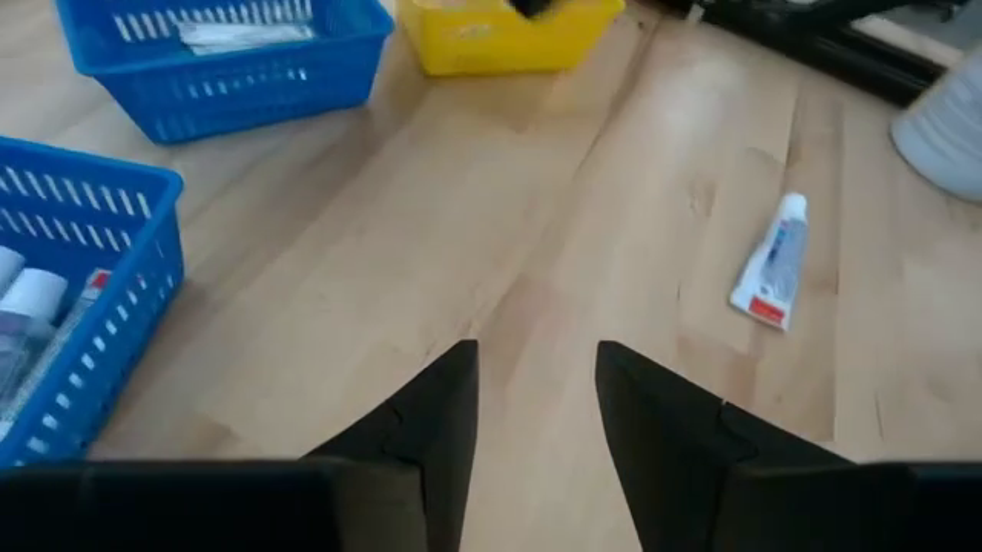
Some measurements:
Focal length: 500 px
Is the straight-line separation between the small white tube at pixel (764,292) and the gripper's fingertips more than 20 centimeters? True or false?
true
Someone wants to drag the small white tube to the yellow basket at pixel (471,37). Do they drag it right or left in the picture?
left
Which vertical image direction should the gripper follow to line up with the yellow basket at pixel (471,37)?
up
